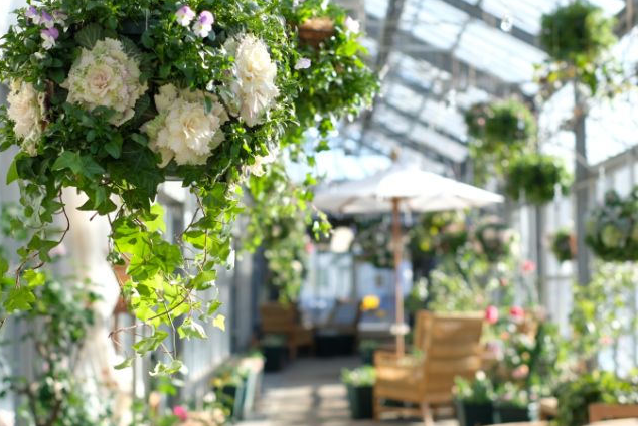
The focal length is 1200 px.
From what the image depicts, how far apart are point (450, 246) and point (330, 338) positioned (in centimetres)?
687

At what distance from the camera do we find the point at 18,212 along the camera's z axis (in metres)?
4.54

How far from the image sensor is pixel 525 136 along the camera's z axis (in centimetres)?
1063

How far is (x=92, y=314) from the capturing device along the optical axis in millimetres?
4570

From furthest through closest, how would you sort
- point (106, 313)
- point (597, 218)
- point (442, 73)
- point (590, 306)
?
point (442, 73) > point (590, 306) > point (597, 218) > point (106, 313)

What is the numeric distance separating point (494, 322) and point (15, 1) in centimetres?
813

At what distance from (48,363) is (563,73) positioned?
4518mm

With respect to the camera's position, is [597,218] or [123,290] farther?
[597,218]

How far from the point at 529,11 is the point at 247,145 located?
928cm

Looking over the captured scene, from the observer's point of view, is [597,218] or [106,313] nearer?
[106,313]

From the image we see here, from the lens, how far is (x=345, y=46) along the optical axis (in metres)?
3.25

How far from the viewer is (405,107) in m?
18.4

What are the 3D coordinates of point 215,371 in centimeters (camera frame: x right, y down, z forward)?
(-103, 159, 1200)

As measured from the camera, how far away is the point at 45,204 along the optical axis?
2008 mm

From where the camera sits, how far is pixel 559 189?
10.8 m

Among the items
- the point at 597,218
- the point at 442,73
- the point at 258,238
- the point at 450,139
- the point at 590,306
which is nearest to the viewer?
the point at 258,238

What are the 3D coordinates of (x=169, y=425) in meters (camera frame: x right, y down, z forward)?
(-0.65, 0.92, 5.18)

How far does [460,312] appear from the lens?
41.8ft

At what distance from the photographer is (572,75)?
7.83 metres

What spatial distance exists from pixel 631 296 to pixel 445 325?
1748mm

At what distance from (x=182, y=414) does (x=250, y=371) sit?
5662 mm

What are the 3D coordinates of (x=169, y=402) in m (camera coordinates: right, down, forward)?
(-1.08, 1.38, 8.69)

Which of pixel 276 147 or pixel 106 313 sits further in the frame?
pixel 106 313
